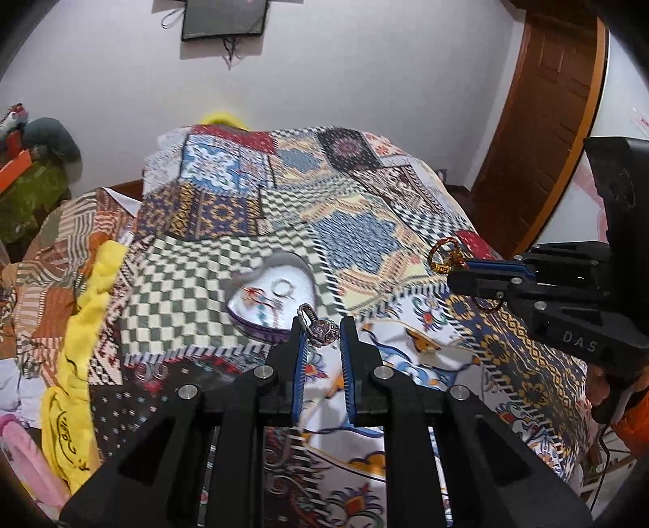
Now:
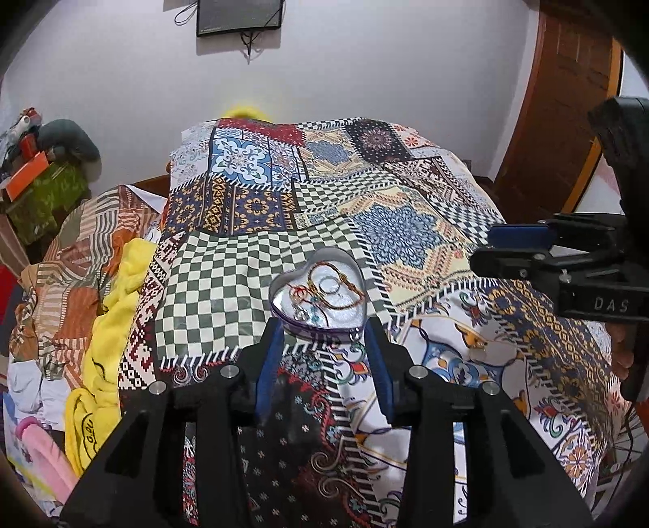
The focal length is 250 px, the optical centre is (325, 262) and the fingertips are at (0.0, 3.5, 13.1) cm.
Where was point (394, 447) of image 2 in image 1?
[336, 448]
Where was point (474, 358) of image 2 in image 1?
[424, 362]
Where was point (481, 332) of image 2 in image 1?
[434, 337]
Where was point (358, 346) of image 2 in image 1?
[308, 348]
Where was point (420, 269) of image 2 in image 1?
[375, 274]
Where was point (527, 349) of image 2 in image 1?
[485, 354]
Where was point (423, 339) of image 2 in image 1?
[372, 343]
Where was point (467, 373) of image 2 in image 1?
[415, 378]
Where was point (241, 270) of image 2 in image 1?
[201, 273]
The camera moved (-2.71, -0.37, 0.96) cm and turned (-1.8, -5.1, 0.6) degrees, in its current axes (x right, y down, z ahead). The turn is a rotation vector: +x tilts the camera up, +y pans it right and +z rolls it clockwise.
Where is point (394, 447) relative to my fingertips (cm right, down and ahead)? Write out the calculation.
Match in image 1: (336, 448)
Lens distortion: too large to triangulate
Depth by eye ≈ 14.6 cm
Right of the camera ≈ 5.3 cm
Down from the camera ≈ 14.1 cm
From the fingertips = (right, down, depth) - fingertips = (5.3, 14.1, 14.6) - (0.0, 3.5, 13.1) = (5.3, 10.6, 1.5) cm
If I closed now, would that point be between the fingertips? no
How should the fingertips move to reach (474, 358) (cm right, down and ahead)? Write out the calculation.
Match in image 1: (424, 362)
Lens distortion: too large to triangulate
Depth by eye ≈ 19.0 cm
Right of the camera ≈ 13.9 cm
Down from the camera ≈ 8.9 cm
From the fingertips = (right, down, depth) - fingertips = (13.9, 8.9, 19.0) - (0.0, 3.5, 13.1) = (13.9, 5.4, 5.9) cm
If I closed now, would that point be between the fingertips? no
